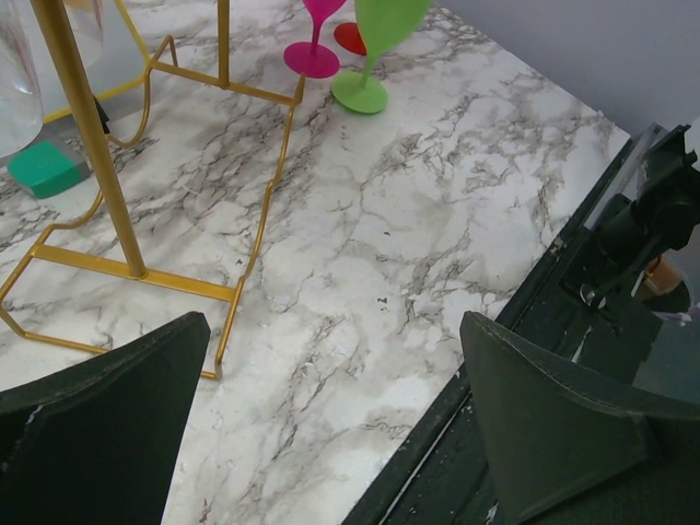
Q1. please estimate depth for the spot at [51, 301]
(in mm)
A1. 338

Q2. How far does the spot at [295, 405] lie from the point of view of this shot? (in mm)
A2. 341

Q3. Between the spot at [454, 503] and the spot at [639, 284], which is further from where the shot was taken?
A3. spot at [639, 284]

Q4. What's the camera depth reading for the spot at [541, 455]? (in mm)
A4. 88

